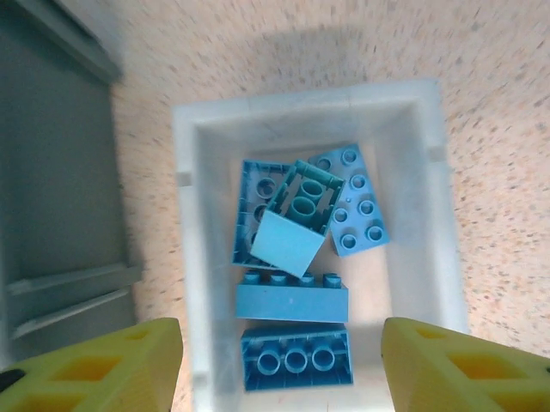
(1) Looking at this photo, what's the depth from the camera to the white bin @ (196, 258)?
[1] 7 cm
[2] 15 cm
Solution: 2
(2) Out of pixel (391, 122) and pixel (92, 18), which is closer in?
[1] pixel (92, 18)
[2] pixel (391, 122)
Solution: 2
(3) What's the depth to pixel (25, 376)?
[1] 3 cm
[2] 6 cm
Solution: 2
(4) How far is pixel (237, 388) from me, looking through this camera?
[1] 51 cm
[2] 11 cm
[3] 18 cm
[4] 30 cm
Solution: 3
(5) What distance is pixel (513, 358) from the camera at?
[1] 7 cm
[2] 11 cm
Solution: 1
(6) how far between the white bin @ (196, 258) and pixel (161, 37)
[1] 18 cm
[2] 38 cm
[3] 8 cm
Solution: 1
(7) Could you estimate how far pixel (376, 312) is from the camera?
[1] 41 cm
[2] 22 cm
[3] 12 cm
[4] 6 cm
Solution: 2
